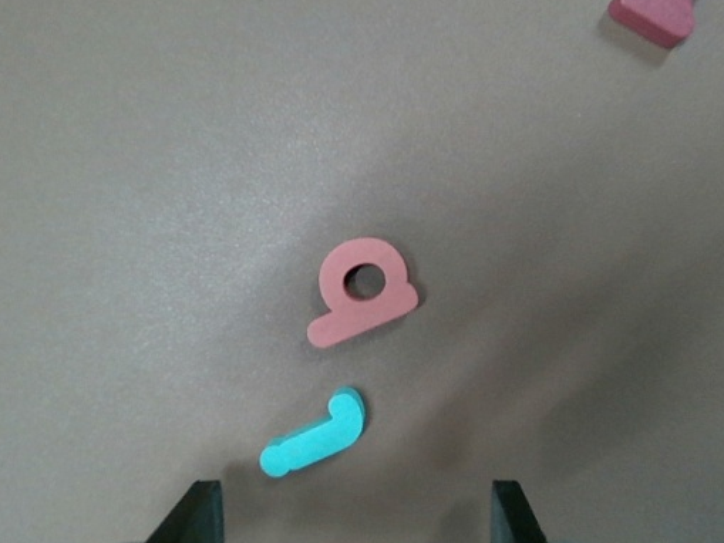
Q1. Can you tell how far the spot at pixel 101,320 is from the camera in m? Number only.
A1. 0.164

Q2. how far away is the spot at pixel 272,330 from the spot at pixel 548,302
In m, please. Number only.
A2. 0.081

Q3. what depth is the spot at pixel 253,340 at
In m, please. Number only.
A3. 0.162

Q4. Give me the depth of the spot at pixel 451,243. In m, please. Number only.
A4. 0.160

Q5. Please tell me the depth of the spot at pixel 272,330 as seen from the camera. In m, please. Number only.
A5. 0.162

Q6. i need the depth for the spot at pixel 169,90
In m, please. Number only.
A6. 0.162

